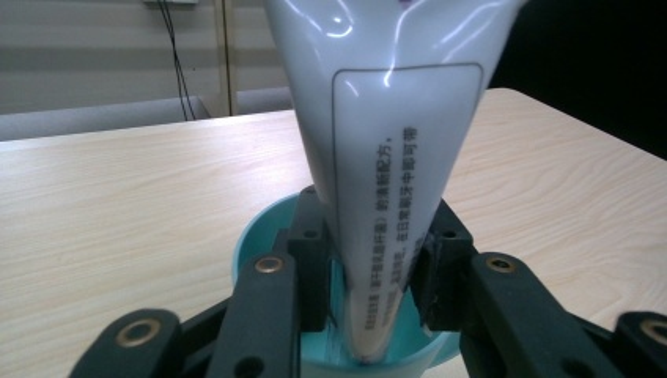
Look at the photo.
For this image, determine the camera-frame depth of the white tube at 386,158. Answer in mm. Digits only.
59
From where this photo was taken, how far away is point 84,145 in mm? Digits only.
336
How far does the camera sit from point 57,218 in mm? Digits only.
258
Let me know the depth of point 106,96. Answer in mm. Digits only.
1176
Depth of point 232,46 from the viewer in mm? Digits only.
1297
